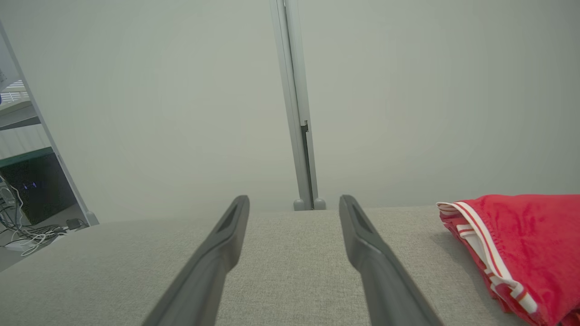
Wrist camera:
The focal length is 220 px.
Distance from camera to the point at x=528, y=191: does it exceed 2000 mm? no
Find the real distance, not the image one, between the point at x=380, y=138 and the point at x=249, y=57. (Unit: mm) 447 mm
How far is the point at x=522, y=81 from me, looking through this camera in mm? 526 mm
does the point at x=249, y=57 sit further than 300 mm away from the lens yes
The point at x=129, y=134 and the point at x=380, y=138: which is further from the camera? the point at x=129, y=134
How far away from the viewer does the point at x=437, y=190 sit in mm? 670 mm
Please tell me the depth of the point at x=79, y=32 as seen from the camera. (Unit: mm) 692 mm
